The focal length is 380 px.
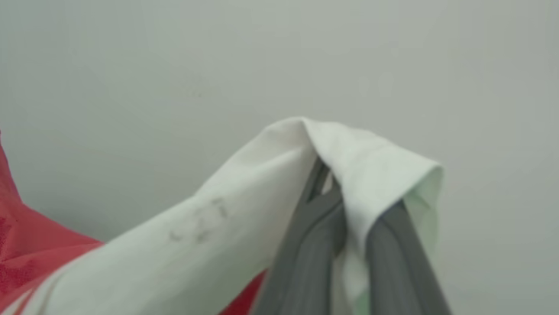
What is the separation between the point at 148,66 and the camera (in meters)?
0.741

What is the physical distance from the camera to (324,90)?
1.957 feet

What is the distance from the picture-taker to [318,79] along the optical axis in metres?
0.596

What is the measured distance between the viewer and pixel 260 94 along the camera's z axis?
651 millimetres

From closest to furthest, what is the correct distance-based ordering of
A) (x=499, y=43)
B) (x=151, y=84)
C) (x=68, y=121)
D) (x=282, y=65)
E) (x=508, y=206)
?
(x=499, y=43) → (x=508, y=206) → (x=282, y=65) → (x=151, y=84) → (x=68, y=121)

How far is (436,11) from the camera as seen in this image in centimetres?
48.9

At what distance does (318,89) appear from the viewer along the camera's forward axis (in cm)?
60.0

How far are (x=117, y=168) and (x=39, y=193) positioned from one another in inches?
10.99

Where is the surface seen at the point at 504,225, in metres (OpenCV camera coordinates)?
(0.336, 0.104, 0.521)

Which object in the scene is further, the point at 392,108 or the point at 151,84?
the point at 151,84

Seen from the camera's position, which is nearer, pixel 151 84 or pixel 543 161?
pixel 543 161

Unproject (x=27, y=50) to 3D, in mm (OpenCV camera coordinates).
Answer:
(-541, -233, 876)

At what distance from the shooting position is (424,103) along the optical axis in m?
0.530

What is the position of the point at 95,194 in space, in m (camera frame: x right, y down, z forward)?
(-0.397, 0.077, 0.898)

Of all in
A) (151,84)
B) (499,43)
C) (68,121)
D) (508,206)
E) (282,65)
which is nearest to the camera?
(499,43)

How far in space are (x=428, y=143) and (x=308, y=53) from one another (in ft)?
0.784

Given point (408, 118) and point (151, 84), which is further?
point (151, 84)

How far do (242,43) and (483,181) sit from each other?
45.1cm

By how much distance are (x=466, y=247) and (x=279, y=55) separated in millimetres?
432

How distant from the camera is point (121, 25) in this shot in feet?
2.442

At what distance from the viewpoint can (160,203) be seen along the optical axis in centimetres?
81.6

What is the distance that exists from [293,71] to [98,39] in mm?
419

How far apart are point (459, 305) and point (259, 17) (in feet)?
1.898
